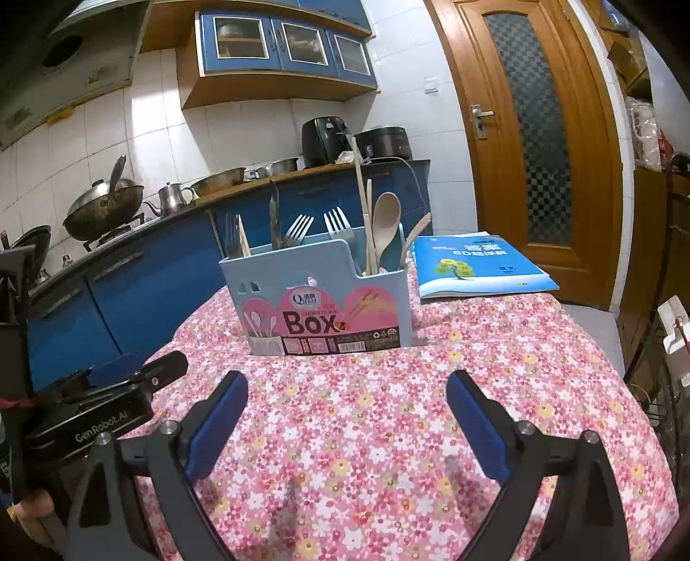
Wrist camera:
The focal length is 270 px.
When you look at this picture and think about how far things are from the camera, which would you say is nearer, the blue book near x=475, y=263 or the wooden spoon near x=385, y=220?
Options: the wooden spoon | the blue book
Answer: the wooden spoon
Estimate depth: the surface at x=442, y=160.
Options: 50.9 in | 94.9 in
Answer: 50.9 in
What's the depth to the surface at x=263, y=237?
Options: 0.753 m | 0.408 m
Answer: 0.753 m
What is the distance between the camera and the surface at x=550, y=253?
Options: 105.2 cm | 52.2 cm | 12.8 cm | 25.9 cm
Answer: 105.2 cm
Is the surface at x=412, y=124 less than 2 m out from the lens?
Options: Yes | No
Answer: Yes
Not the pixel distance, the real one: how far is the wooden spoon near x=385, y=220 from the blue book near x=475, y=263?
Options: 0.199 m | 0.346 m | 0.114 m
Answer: 0.199 m
